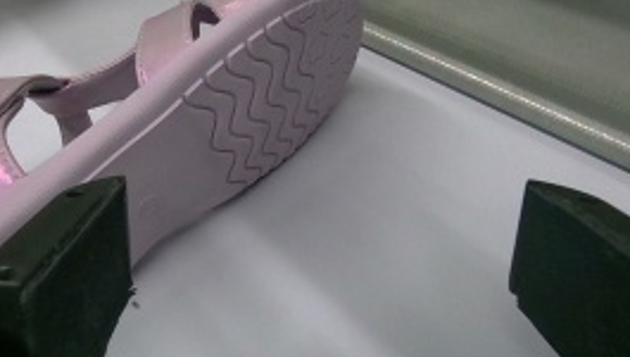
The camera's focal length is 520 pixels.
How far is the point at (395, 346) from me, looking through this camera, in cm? 14.9
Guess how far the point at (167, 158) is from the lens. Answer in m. 0.143
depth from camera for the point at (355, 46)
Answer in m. 0.191
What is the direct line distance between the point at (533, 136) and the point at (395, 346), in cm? 9.4
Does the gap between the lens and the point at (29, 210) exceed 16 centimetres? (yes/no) No
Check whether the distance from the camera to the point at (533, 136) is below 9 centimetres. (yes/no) No
